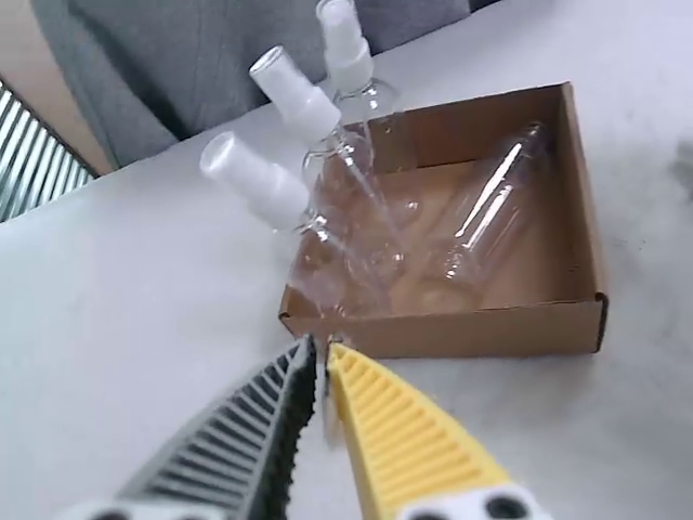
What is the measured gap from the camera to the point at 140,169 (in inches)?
21.52

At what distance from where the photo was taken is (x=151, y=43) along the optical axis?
20.13 inches

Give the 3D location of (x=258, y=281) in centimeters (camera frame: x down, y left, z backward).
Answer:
(1.5, 6.9, -38.1)

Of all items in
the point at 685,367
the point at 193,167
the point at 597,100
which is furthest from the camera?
the point at 193,167

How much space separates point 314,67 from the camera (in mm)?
535

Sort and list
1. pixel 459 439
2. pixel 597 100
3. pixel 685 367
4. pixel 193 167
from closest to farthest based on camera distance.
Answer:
pixel 459 439 < pixel 685 367 < pixel 597 100 < pixel 193 167

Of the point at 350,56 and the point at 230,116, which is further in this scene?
the point at 230,116

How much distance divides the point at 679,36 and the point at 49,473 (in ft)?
1.847

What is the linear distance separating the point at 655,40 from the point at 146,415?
473 mm

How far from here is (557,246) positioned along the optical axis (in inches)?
12.07

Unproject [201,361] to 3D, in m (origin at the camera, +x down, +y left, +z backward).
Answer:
(0.071, 0.103, -0.350)

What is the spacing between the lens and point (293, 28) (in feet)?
1.643

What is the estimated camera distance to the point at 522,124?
35.6cm

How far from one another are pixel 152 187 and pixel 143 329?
18.6 cm

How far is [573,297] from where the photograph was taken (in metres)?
0.281

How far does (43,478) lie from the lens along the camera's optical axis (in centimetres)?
33.5

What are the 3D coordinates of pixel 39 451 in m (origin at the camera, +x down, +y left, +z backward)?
(0.137, 0.222, -0.353)

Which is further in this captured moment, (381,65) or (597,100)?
(381,65)

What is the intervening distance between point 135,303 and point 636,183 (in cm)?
38.4

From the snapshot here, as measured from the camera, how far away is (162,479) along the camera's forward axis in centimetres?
8.2

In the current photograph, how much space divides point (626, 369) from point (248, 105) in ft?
1.538

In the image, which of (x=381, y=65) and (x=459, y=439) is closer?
(x=459, y=439)

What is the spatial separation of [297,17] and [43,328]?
0.381 m
